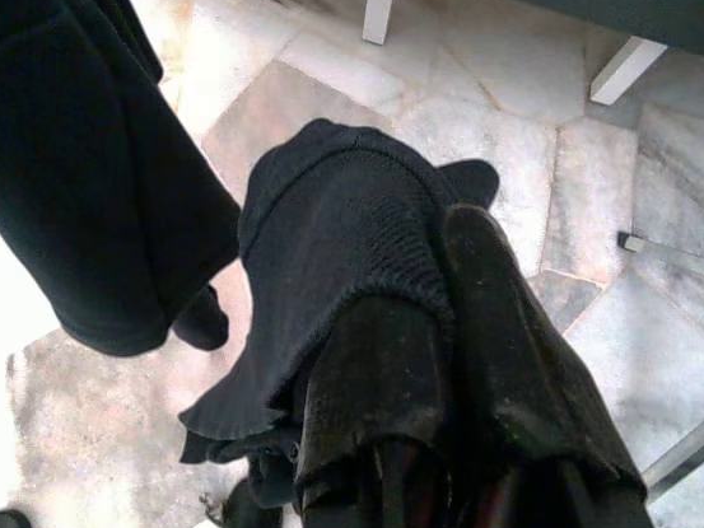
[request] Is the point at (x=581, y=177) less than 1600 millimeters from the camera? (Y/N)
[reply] Y
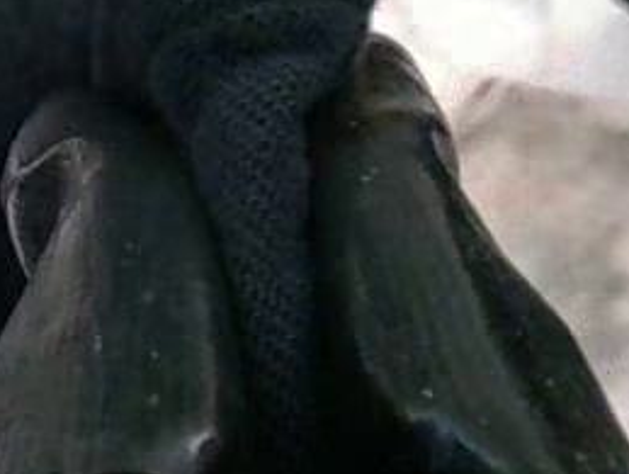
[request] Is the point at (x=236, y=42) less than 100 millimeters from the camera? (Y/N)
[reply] Y
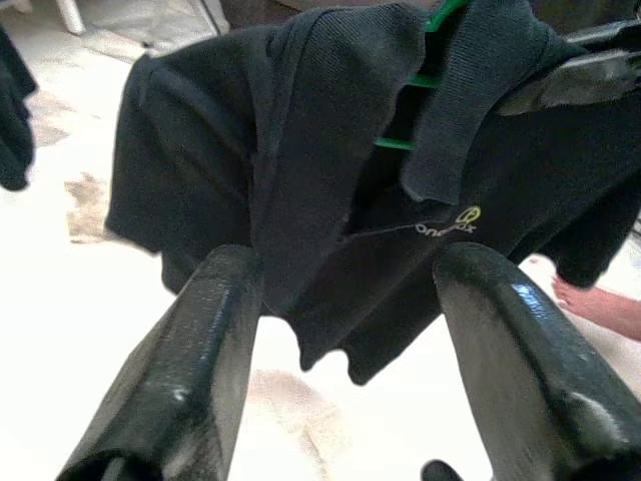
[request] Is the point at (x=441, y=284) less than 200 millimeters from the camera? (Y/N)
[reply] Y
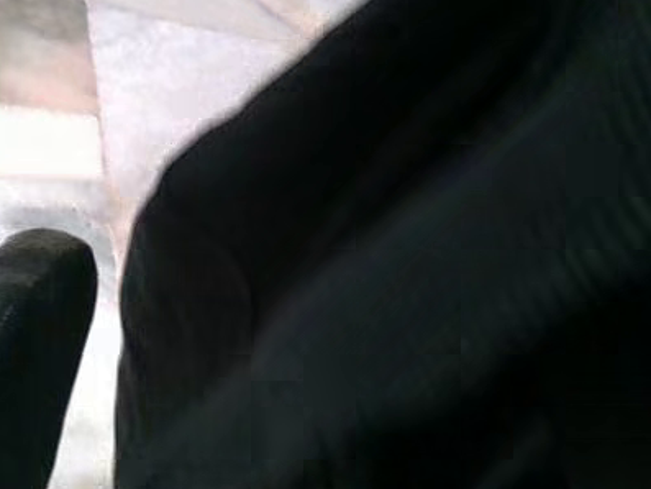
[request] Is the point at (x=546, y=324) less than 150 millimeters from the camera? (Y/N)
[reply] Y
